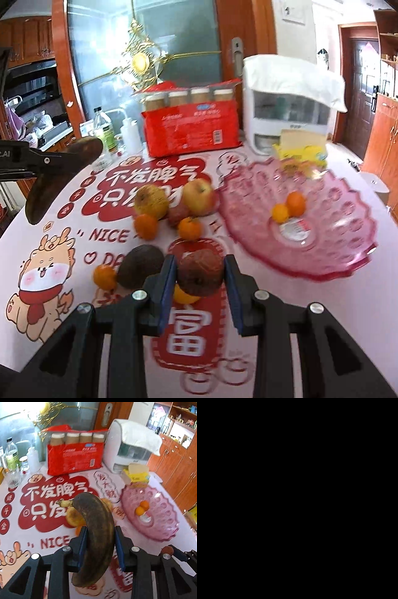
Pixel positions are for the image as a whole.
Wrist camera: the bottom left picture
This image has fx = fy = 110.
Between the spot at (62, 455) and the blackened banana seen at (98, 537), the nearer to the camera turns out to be the blackened banana seen at (98, 537).
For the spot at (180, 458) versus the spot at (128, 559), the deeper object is the spot at (180, 458).
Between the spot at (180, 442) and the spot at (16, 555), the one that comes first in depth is the spot at (16, 555).
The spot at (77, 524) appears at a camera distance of 29.1 centimetres.
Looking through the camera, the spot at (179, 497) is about 147.1 centimetres away.
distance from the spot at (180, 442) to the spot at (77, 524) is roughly 213.1 centimetres
